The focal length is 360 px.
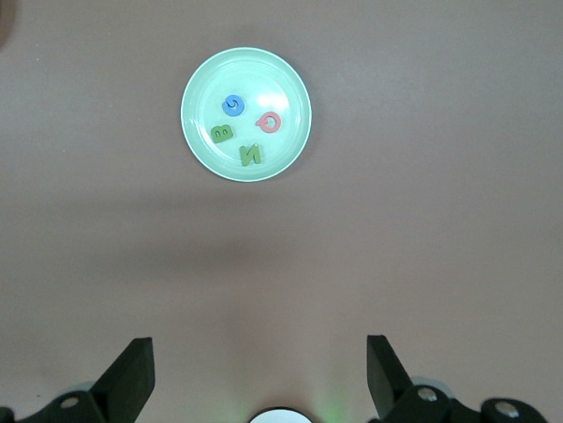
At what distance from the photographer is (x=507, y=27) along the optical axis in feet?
1.762

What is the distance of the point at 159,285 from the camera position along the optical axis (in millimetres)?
634

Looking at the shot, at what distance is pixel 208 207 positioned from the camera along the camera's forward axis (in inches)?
23.76

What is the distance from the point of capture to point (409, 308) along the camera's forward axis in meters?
0.636

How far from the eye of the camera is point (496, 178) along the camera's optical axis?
1.921ft

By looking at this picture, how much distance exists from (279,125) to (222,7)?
0.629 ft

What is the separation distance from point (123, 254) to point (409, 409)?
0.609 m

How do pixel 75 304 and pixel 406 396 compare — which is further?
pixel 75 304

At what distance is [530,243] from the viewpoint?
0.608 metres

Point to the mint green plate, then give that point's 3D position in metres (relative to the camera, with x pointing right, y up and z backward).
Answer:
[246, 114], at (-0.054, 0.151, -0.568)

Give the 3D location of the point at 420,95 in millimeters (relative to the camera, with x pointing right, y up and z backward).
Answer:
(216, 181, -560)

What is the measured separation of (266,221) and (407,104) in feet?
0.960

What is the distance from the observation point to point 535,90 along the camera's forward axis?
555 millimetres

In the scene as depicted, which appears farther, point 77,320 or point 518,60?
point 77,320

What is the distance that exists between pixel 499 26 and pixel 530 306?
0.469m

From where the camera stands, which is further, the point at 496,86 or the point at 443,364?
the point at 443,364

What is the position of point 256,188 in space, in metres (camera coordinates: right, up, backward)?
(-0.041, 0.038, -0.595)

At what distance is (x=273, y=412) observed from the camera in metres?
0.679
